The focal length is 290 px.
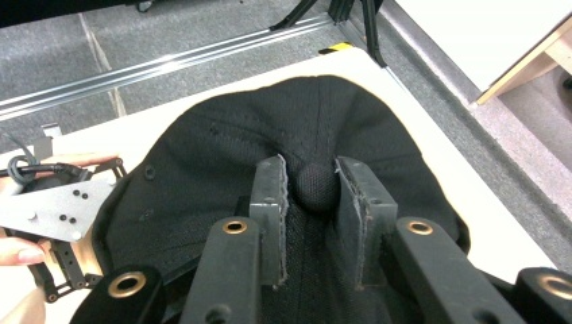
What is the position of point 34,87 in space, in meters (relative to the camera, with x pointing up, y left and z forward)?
(0.284, 0.957, 1.109)

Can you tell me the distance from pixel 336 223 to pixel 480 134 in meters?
1.486

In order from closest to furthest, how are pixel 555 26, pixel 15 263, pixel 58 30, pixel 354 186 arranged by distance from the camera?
pixel 354 186 < pixel 15 263 < pixel 555 26 < pixel 58 30

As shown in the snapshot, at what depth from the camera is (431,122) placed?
1.581 feet

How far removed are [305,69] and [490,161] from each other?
1.137m

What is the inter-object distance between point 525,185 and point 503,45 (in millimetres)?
580

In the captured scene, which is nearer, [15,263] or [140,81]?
[15,263]

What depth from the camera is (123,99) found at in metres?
1.147

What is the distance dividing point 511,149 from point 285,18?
1177mm

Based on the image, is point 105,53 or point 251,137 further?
point 105,53

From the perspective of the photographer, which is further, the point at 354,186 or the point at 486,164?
the point at 486,164

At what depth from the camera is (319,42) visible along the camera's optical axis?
143.1 centimetres

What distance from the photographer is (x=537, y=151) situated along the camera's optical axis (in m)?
1.283

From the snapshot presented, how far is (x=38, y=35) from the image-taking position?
1.211m

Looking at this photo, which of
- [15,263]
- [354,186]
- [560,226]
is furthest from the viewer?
[560,226]

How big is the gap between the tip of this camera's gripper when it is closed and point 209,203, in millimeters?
40

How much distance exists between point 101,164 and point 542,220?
1.493m

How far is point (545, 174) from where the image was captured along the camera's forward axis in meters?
1.236

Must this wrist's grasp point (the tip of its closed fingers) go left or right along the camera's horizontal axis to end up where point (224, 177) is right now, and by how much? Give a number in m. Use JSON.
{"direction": "left", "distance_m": 0.033}

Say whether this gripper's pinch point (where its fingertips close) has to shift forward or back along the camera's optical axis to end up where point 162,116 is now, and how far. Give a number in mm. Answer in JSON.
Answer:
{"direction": "forward", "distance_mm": 310}

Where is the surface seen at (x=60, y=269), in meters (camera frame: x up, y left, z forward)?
(-0.101, 0.211, 0.272)

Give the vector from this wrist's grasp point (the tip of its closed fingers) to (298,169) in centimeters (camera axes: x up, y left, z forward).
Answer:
(0.4, 0.4, -1.1)

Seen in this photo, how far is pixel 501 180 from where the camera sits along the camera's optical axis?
120.9 cm

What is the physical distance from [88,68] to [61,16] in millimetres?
322

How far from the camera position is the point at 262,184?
86 mm

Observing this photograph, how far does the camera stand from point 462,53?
4.247 feet

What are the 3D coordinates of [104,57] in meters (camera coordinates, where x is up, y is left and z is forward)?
(0.435, 0.754, 1.214)
